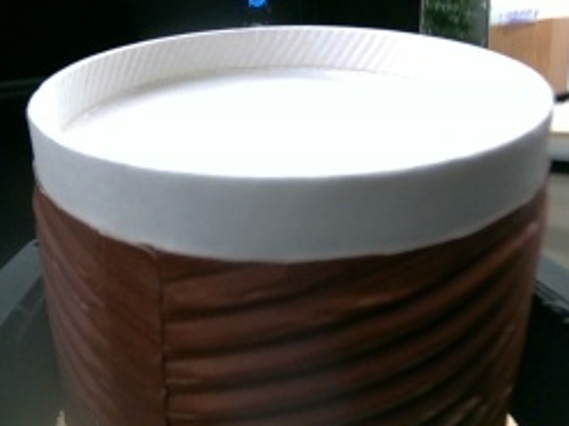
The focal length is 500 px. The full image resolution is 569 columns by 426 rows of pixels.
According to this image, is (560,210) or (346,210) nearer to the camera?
(346,210)

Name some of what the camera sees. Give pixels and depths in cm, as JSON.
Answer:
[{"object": "cup", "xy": [291, 295], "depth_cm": 5.3}]

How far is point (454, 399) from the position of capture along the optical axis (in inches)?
2.54

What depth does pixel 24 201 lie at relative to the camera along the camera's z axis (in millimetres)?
1229

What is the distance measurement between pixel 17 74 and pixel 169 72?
1.307 m

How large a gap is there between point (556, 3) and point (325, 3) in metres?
3.070

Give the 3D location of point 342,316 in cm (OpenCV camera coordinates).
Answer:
(0.6, 1.1, 5.4)

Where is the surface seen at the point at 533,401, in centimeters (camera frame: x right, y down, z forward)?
(3.9, 3.0, 8.2)

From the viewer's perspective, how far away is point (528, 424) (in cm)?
8.4

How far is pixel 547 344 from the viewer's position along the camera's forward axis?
0.079 m

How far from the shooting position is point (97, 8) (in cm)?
129.4

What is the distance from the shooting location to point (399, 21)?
143.1 centimetres

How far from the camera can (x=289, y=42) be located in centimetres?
9.8

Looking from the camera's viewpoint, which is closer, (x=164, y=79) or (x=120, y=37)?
(x=164, y=79)

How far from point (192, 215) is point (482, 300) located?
0.036 metres

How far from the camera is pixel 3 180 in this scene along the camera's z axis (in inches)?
46.77

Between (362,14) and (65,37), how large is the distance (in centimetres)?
83.8

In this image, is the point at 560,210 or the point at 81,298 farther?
the point at 560,210
